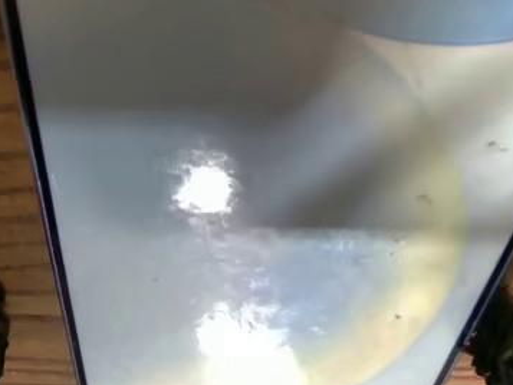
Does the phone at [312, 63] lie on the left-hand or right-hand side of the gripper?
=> Right
